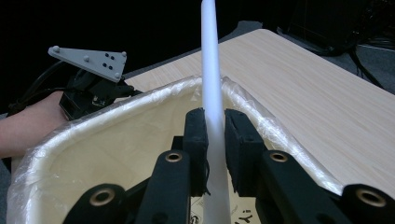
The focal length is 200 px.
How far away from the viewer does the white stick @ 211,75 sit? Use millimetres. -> ~131 mm
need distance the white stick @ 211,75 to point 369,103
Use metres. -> ~0.363 m
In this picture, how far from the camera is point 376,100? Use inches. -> ~13.9 in
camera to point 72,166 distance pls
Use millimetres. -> ~154 mm
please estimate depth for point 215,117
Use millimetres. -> ~111 mm
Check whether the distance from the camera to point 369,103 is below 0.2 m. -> No
